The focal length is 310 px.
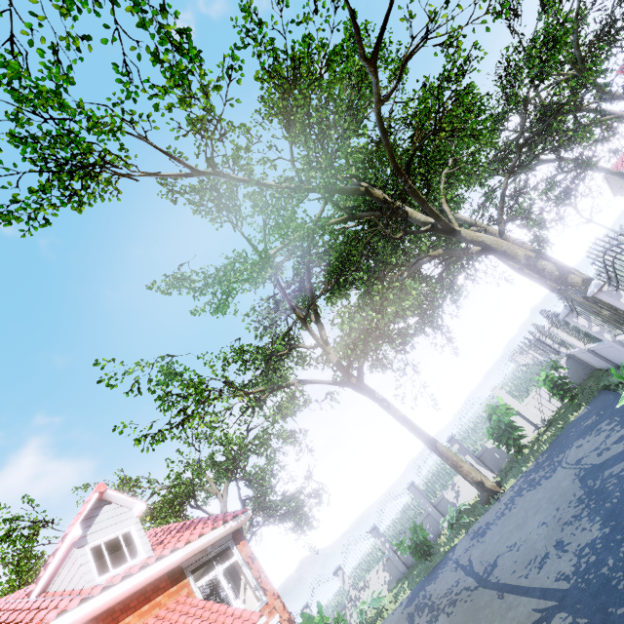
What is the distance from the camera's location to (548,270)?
9.95 metres

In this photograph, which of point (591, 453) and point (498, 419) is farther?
point (498, 419)

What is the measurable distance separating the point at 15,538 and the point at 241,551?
10816 mm

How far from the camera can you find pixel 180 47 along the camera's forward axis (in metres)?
6.17

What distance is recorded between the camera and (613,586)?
4.52 meters

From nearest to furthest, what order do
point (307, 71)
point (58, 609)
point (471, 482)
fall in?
point (58, 609)
point (307, 71)
point (471, 482)

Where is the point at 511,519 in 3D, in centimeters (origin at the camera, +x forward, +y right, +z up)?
(961, 614, -638)

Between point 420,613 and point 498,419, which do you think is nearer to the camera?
point 420,613

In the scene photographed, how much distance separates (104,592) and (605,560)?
36.3 ft

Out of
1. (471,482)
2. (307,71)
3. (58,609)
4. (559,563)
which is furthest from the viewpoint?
(471,482)

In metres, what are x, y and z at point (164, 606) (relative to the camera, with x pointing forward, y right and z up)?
(9.08, -4.30, -8.58)

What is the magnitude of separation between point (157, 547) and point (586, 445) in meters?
14.0

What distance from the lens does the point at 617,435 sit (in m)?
7.72

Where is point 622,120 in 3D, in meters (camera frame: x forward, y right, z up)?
(34.25, 34.09, 21.03)

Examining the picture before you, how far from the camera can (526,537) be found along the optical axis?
25.8 feet

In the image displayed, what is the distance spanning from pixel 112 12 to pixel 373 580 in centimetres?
2350

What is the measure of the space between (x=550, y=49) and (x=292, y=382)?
18.3 meters

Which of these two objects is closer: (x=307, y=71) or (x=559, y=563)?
(x=559, y=563)

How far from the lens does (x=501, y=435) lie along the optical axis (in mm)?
12812

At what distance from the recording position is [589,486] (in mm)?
7117

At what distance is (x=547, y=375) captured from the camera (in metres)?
13.0

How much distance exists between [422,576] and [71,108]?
69.6ft

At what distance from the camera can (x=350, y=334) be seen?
40.0ft
